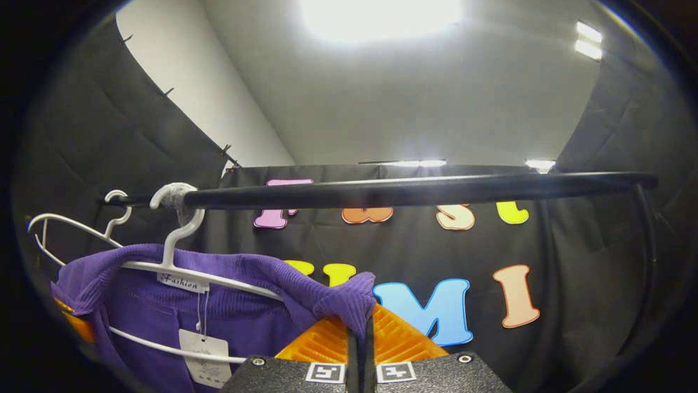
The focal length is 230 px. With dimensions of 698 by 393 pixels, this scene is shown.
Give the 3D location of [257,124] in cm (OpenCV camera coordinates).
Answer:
(-103.2, -91.7, 229.6)

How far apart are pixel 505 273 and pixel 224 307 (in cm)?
85.4

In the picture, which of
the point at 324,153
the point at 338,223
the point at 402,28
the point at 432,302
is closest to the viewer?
the point at 432,302

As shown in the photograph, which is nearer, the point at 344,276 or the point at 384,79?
the point at 344,276

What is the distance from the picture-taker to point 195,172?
1.046 m

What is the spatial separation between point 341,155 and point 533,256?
260.6cm

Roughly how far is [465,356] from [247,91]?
265.2 cm

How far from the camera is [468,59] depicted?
139.5 centimetres

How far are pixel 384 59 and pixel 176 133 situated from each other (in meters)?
1.676

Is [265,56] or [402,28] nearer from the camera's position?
[402,28]

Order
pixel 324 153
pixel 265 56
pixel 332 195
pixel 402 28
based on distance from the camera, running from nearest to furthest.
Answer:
pixel 332 195, pixel 402 28, pixel 265 56, pixel 324 153

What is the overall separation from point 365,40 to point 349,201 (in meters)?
1.934

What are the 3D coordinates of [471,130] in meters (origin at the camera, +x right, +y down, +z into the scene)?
(1.350, -0.840, 2.173)

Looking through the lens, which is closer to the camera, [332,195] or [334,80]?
[332,195]

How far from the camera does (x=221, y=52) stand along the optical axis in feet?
5.101

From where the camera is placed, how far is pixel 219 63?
1.583 meters

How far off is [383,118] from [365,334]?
2.430 m

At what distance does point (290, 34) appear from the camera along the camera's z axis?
1402 mm

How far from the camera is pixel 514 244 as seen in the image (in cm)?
70.8

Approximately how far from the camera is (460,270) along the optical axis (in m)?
0.707

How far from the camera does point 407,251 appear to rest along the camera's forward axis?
2.681 feet

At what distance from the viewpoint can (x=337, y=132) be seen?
8.408 ft

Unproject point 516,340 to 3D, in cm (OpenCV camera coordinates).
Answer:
(54.6, 54.7, 44.5)
